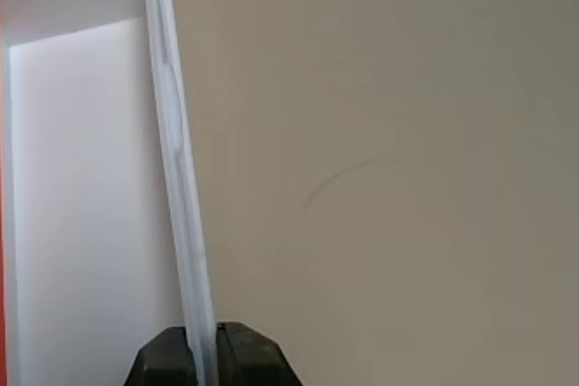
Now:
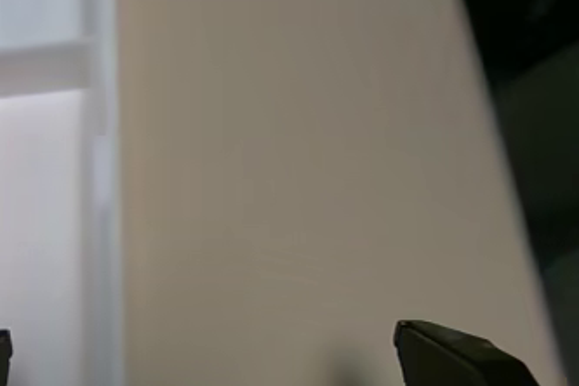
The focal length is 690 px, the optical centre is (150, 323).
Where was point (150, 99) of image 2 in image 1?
[215, 21]
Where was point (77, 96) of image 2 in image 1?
[126, 28]
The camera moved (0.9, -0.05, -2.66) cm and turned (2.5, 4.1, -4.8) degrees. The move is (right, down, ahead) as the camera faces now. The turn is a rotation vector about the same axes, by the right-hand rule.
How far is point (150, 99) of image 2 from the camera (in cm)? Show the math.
Same point in image 1: (215, 21)
Lens distortion: small
Without the rotation = (215, 21) rotated by (-2.5, -4.1, 4.8) degrees = (188, 62)
Parallax in x = 188 - 150 = 38 px
Pixels from centre = 188 - 150 = 38 px
Depth = (focal length * move right - pixels from centre * move ahead) / parallax = (690 * 0.9 - 38 * (-2.66)) / 38 = (621 - (-101.08)) / 38 = 722.08 / 38 = 19.0 cm
